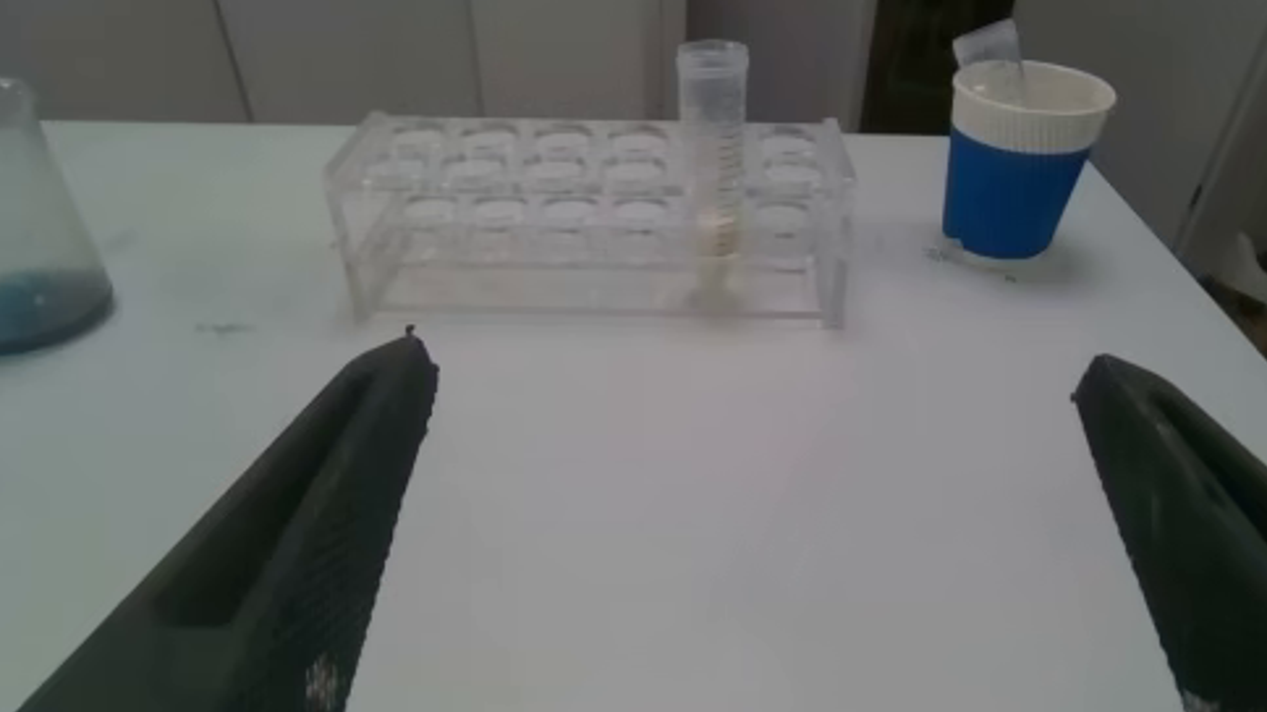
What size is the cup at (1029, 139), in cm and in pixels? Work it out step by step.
Real size ≈ 10.0 cm
Edges: (1020, 259), (1036, 64)
Size in the image = √((1036 − 1020)² + (259 − 64)²) = 196 px
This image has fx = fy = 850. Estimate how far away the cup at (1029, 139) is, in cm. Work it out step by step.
Depth = focal length × real size / size in the image = 850 × 10.0 / 196 = 43.4 cm
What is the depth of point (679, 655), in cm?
27.1
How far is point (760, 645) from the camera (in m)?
0.274
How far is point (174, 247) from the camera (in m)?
0.468
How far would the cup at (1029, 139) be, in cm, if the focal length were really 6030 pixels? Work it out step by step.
Depth = focal length × real size / size in the image = 6030 × 10.0 / 196 = 307.7 cm
